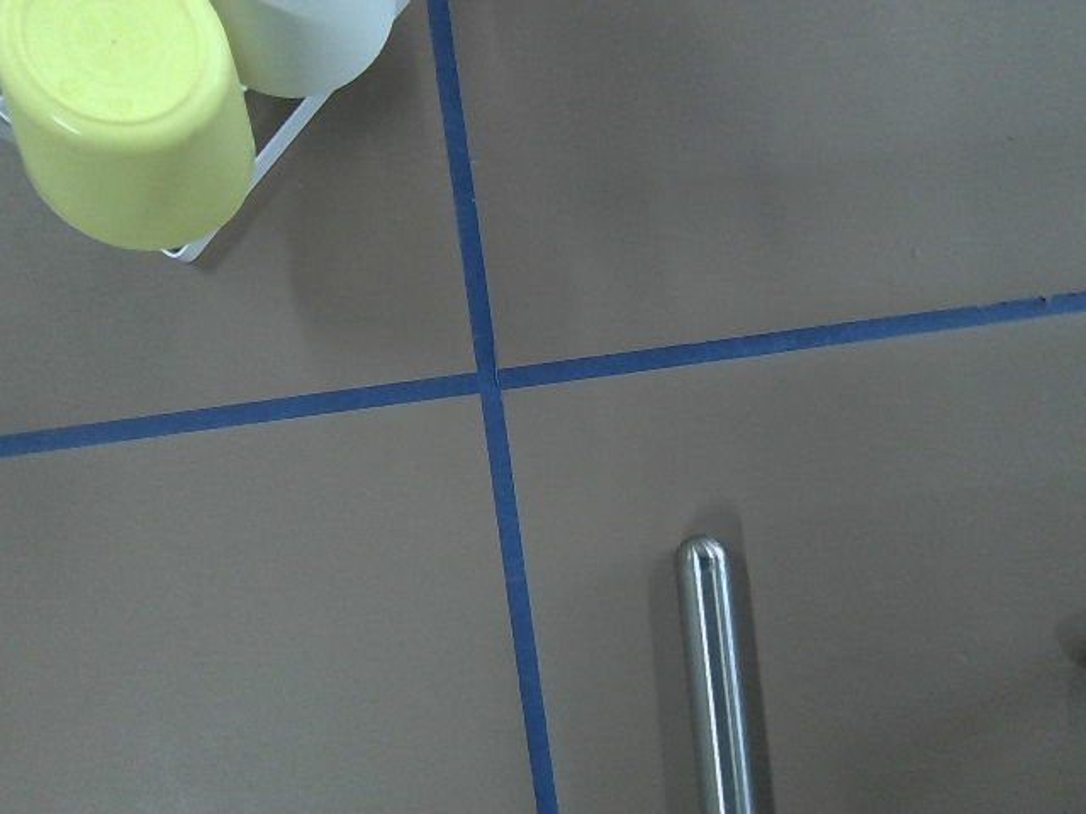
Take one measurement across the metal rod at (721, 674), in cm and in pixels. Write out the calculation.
Real size ~ 2.3 cm
Opposite edges: (690, 678), (740, 673)
Size in the image = sqrt((740 - 690)**2 + (678 - 673)**2) = 50 px
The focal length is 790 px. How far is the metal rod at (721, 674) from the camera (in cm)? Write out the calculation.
Depth = focal length * real size / size in the image = 790 * 2.3 / 50 = 36.3 cm
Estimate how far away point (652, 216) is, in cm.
36.5
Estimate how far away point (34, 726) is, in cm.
36.1
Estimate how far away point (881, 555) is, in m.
0.372
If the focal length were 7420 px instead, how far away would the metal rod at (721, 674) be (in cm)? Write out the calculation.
Depth = focal length * real size / size in the image = 7420 * 2.3 / 50 = 341.3 cm
